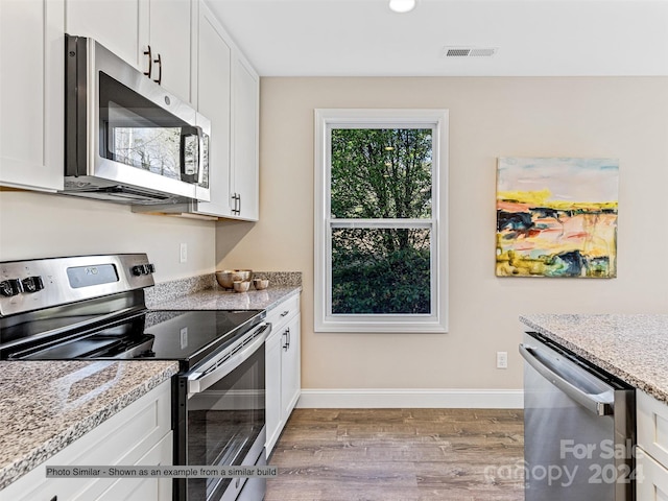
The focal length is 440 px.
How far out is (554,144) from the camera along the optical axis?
10.8ft

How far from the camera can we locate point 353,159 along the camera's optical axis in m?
3.43

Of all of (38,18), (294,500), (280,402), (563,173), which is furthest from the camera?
(563,173)

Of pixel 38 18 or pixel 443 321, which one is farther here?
pixel 443 321

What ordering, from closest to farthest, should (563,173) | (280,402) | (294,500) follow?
(294,500) < (280,402) < (563,173)

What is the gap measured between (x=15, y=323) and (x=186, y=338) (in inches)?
20.3

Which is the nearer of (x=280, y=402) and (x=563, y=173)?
(x=280, y=402)

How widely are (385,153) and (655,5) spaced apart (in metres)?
1.78

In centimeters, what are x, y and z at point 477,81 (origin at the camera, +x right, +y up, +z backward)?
(107, 125, -330)

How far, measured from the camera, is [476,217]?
10.8 ft

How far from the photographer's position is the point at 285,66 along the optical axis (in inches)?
123

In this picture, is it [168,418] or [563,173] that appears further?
[563,173]

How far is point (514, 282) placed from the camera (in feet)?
10.9

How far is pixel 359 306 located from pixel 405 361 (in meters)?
0.54

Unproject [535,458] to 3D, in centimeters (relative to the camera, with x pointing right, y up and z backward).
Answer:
(77, -79, -169)

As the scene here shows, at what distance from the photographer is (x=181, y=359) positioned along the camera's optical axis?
4.14 ft

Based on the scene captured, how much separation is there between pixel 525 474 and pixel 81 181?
77.8 inches

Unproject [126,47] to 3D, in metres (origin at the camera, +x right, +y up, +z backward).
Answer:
(-0.71, 0.70, -1.53)

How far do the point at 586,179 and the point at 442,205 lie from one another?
1059 mm

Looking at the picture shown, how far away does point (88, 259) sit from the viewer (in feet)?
5.90

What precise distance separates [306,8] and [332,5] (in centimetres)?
14

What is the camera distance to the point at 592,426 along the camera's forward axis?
4.22ft

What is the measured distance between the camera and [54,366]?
3.82 feet
